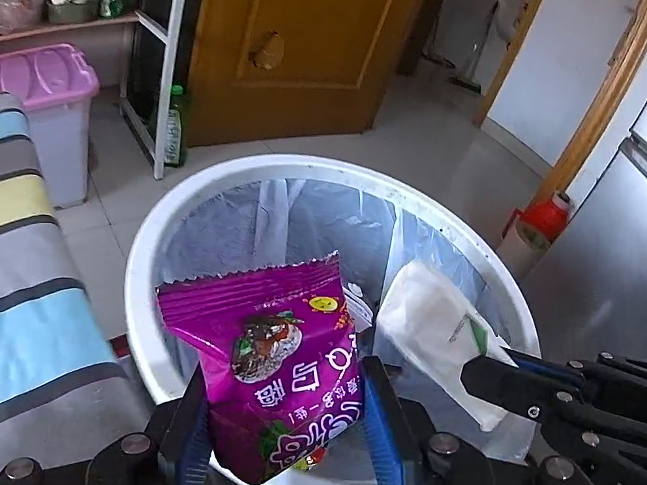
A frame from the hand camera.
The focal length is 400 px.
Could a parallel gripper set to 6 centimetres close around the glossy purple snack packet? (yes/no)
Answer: Yes.
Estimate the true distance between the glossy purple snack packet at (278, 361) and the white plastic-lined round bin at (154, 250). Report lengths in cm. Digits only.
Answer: 12.0
